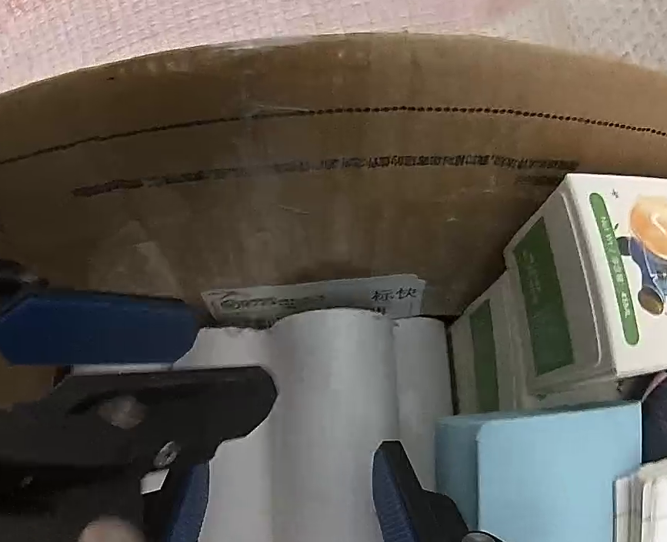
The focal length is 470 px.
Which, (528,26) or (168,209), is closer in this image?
(168,209)

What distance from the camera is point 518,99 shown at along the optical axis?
0.09 metres

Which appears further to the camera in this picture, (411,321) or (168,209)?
(411,321)

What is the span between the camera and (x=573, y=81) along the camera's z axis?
0.09 m

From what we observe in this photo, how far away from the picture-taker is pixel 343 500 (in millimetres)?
128

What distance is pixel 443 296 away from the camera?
0.17m

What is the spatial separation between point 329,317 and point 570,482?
3.45 inches

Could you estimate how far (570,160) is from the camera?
107 mm

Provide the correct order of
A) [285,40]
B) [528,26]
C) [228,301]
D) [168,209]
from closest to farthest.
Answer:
[285,40] → [168,209] → [228,301] → [528,26]

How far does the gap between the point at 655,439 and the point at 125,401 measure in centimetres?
12.2

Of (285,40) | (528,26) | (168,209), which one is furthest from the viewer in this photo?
(528,26)

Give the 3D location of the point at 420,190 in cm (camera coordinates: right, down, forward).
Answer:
(2.2, -2.0, 11.6)

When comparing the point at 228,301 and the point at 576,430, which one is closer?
the point at 576,430

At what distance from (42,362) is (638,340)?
12.7cm

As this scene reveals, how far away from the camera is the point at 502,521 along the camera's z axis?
0.09 metres

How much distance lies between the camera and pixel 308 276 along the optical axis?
0.15 meters

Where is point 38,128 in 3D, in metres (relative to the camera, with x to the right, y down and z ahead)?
(-0.062, -0.033, 0.084)

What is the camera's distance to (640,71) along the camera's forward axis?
8.5 centimetres

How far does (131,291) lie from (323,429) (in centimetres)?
7.6

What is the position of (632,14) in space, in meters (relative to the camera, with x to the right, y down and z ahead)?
(0.144, -0.126, 0.167)

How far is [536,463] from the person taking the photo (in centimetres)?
9.1

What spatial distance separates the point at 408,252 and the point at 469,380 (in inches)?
2.20

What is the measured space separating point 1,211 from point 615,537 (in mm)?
176
